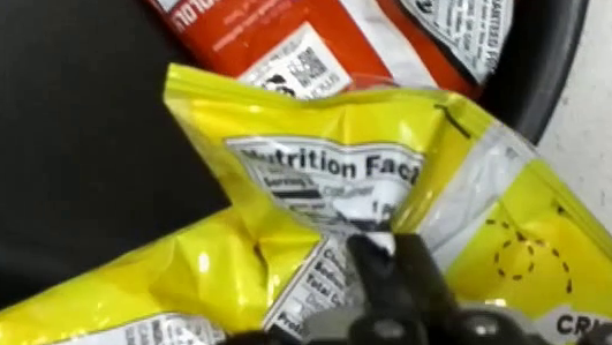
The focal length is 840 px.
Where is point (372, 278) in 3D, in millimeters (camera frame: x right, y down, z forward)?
(12, 19, 153)

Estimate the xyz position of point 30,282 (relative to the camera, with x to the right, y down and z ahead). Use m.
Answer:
(-0.088, 0.035, 0.262)

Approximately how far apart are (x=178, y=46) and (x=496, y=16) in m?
0.10

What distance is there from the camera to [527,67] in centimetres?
28.8

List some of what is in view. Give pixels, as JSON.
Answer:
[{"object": "yellow bag", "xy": [285, 239]}]

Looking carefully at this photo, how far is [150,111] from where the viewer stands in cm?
28.3

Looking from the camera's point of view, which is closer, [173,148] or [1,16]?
[1,16]

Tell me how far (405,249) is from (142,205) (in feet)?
0.46

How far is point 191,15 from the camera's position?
0.803ft

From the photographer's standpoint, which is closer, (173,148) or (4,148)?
(4,148)

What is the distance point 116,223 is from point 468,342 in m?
0.18

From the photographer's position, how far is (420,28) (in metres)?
0.26

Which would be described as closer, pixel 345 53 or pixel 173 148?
pixel 345 53

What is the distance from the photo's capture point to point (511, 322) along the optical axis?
13.1cm

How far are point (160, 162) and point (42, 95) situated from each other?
4.5cm

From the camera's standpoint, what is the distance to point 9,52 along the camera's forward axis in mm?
265

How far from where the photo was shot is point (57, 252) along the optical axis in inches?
10.69

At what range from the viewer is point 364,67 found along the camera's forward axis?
25.1cm
